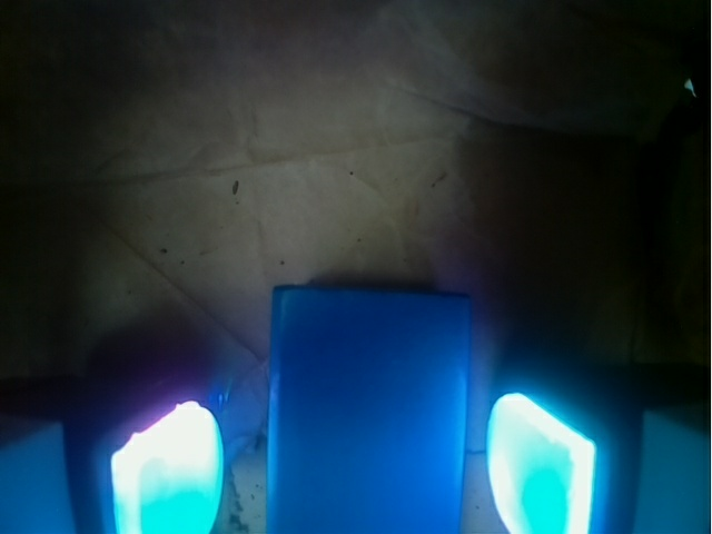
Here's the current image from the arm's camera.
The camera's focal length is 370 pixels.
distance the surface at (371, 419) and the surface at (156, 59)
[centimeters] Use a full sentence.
The 3D distance between the surface at (371, 419) and the surface at (156, 59) comes to 7.4 cm.
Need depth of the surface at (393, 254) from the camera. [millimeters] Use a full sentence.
From the viewpoint of this photo, the surface at (393, 254) is 71 mm away.
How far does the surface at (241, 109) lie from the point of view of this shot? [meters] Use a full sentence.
The surface at (241, 109) sits 0.070 m from the camera.
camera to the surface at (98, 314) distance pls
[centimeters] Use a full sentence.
The distance between the lens and the surface at (98, 314) is 7.1 cm.
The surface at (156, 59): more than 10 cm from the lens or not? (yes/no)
no
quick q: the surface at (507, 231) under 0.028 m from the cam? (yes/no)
no
